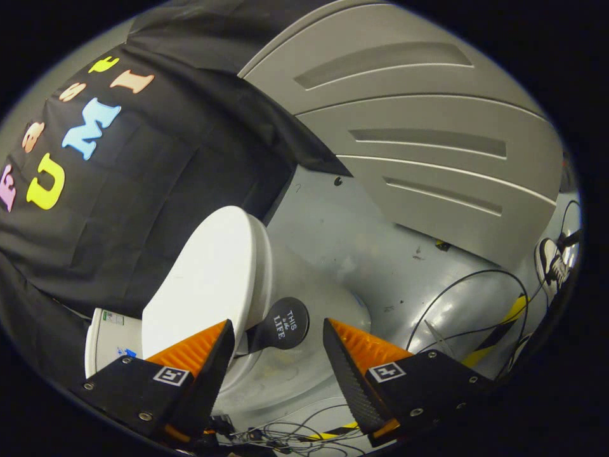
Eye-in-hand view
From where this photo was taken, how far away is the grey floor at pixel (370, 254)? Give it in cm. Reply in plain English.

The grey floor at pixel (370, 254) sits 61.0 centimetres from the camera.

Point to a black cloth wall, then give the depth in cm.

(136, 209), 77.2 centimetres

